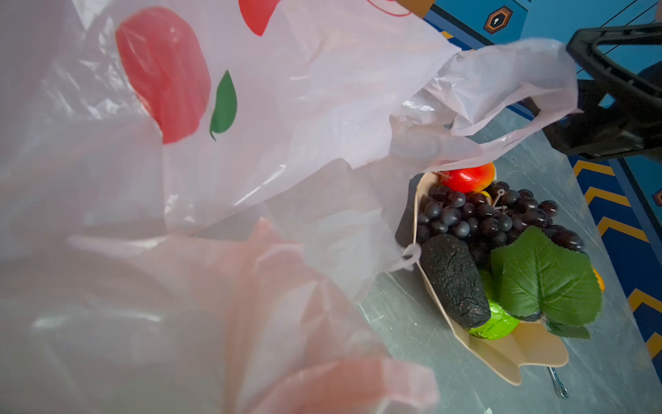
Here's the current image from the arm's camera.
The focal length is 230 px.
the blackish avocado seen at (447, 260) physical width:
5 centimeters
